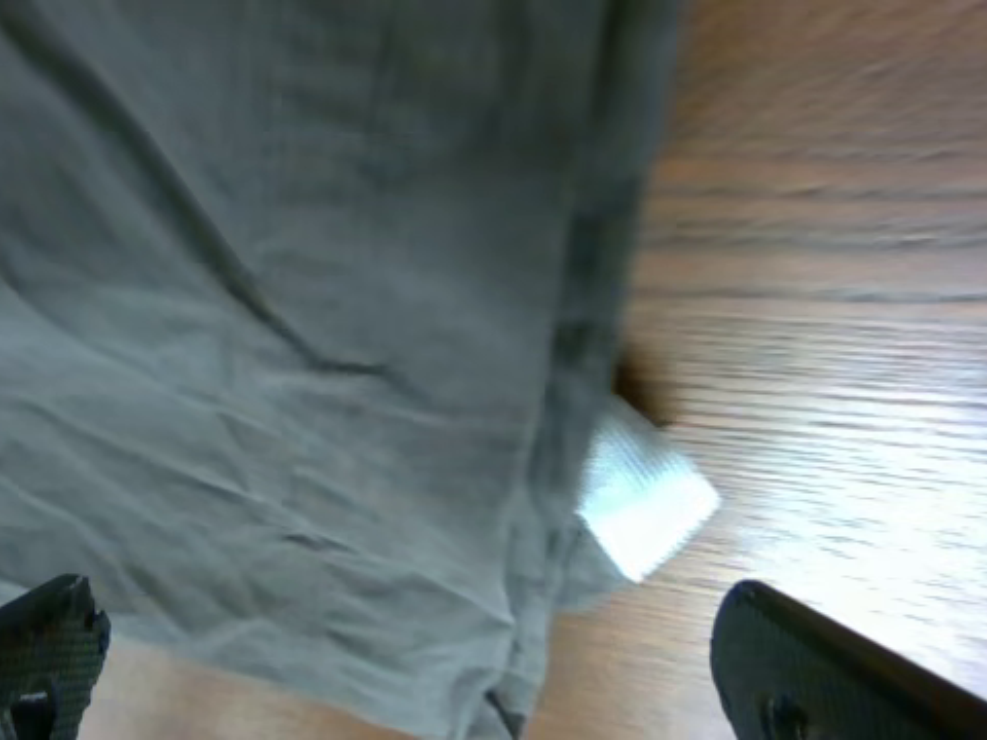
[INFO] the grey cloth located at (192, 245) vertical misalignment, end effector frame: 39 millimetres up.
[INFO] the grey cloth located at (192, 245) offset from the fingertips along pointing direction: 56 millimetres.
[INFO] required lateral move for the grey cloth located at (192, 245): Left.
